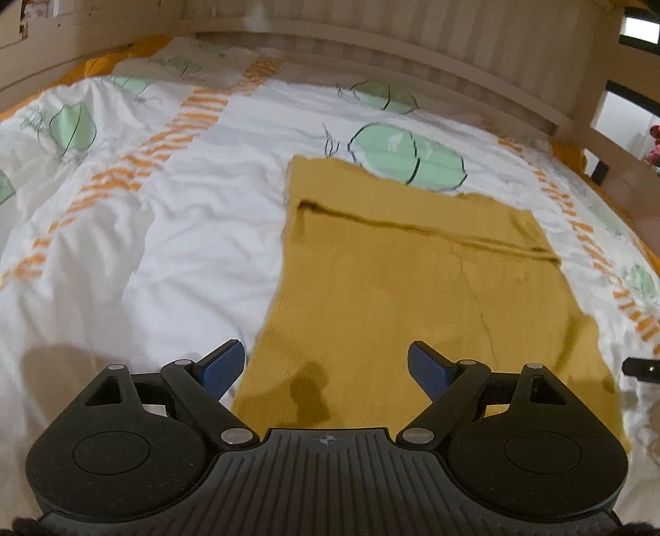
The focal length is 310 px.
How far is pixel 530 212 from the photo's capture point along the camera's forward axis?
44.5cm

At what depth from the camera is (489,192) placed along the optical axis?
1.609 ft

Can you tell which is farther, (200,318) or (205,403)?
(200,318)

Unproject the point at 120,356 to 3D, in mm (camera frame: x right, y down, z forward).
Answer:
(-137, 53, 167)

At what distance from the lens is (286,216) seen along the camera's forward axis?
322mm

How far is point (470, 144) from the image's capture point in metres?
0.641

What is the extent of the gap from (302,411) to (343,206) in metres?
0.240

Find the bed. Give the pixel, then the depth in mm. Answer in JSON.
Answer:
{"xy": [164, 247], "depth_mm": 257}

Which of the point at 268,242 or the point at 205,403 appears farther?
the point at 268,242

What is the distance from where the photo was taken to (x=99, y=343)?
16.0cm

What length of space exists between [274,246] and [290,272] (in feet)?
0.134

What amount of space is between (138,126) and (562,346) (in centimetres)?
71.4

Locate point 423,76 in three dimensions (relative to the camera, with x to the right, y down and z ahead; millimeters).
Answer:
(389, -800, 1001)

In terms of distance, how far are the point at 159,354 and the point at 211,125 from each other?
0.462 m

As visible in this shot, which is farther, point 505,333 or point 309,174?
point 309,174

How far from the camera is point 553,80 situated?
33.71 inches

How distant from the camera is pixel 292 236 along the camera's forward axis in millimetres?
296

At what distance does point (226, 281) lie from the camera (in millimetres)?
242
